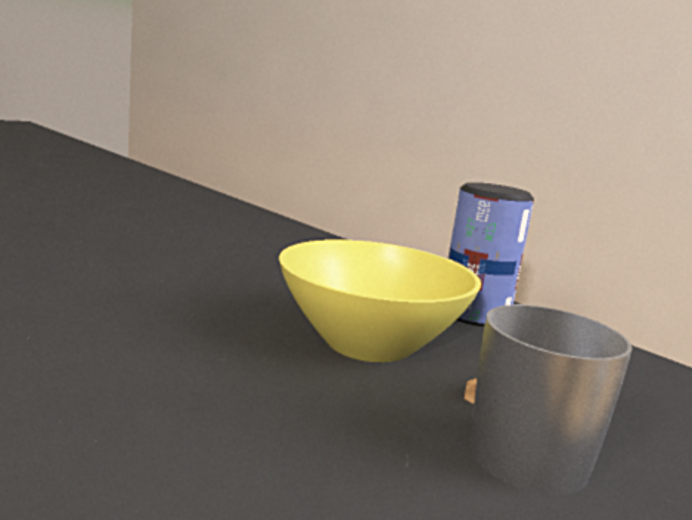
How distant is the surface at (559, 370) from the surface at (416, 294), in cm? 22.8
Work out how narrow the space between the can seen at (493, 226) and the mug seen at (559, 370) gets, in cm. 13.6
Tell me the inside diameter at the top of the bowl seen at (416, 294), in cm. 14.7
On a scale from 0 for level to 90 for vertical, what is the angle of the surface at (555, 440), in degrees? 86
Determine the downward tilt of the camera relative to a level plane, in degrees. 16
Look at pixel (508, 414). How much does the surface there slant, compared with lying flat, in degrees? 87
